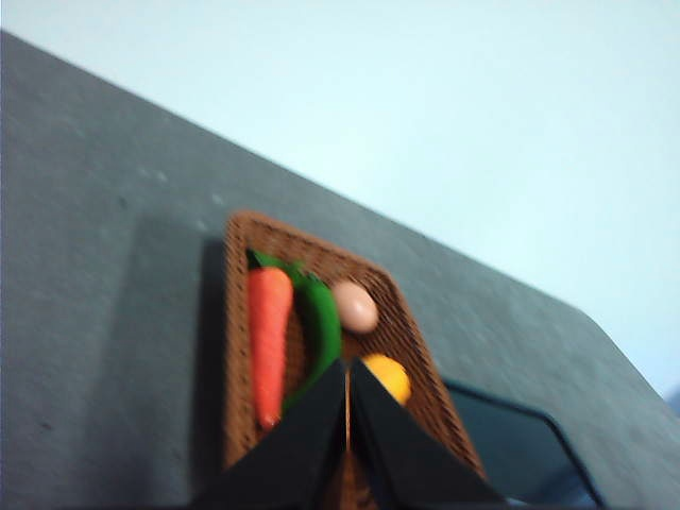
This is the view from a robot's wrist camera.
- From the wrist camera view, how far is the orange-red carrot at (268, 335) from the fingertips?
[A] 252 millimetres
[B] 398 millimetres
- A
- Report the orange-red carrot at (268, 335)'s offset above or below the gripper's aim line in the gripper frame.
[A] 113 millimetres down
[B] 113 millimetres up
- A
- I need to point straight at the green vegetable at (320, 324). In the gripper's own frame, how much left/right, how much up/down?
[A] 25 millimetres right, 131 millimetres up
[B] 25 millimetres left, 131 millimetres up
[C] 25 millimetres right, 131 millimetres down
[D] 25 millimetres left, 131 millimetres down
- D
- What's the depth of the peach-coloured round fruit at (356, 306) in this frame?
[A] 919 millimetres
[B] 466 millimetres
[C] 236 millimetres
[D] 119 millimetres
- B
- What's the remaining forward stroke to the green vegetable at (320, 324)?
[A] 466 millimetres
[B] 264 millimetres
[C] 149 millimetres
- B
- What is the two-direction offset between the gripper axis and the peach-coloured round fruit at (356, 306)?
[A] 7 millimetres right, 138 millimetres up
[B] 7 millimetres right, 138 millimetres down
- B
